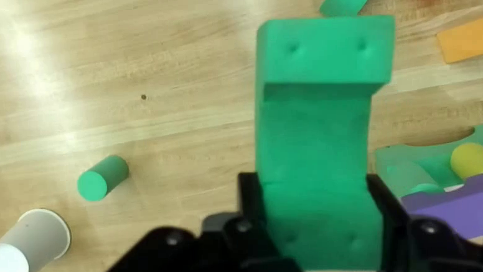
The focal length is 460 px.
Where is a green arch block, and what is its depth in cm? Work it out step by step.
Location: (320, 130)
Edges: (317, 268), (326, 18)
Span in pixels = √((326 − 317)² + (268 − 18)²) = 250 px
Real span ≈ 7.6 cm
Depth = focal length × real span / span in pixels = 460 × 7.6 / 250 = 14.0 cm
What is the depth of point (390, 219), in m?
0.14
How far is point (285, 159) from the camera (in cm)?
15.2
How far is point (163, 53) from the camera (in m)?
0.56
